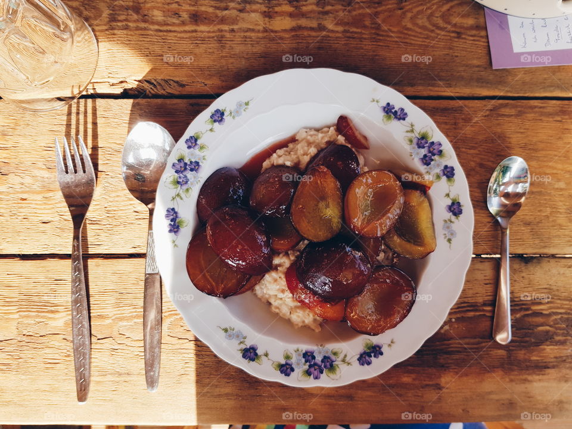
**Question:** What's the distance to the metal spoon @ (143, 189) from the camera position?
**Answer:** 38.4 centimeters

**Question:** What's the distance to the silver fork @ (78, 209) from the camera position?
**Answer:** 39.0 centimeters

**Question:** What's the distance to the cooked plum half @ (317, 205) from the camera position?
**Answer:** 33.4 centimeters

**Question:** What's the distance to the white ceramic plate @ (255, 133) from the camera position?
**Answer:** 37.9 centimeters

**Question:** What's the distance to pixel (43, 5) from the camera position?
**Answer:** 37.4 centimeters

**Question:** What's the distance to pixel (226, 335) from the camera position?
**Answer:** 35.8 centimeters

